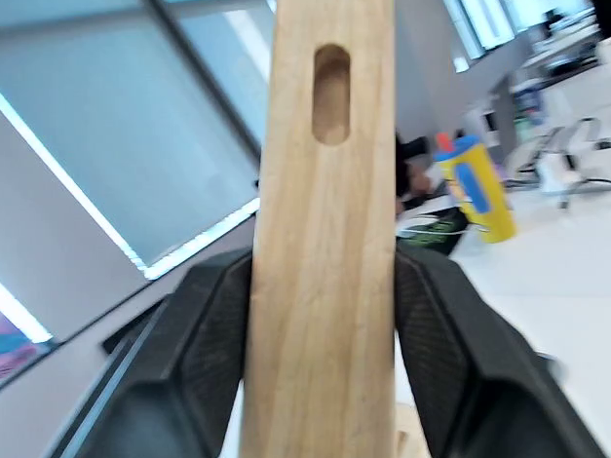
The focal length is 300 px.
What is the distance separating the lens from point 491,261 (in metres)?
0.539

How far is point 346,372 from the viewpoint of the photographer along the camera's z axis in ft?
0.244

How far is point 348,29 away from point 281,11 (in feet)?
0.066

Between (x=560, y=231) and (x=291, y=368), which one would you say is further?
(x=560, y=231)

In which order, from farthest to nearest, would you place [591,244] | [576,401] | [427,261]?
[591,244] > [576,401] > [427,261]

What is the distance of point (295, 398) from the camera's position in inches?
2.89

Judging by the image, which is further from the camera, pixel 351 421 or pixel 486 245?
pixel 486 245

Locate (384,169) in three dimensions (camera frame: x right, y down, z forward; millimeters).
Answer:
(22, -16, 82)

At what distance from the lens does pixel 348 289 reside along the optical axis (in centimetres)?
7.7

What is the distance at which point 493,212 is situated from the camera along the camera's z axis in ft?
1.849

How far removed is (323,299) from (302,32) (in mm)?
75

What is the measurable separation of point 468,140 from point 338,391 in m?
0.605

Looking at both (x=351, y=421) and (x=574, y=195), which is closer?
(x=351, y=421)

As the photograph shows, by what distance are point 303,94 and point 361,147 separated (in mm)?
22

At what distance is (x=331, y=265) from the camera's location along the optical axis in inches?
3.09

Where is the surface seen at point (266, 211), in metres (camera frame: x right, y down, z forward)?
(-0.011, -0.005, 0.082)

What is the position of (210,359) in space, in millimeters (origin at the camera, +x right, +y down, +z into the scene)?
(-20, 27, 60)

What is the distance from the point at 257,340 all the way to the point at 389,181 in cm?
5.5

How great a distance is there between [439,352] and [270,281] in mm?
43

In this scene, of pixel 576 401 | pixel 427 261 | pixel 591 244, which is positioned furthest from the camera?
pixel 591 244

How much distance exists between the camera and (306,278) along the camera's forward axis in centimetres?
7.8

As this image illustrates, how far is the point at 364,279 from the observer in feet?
0.254

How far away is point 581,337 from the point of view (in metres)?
0.323
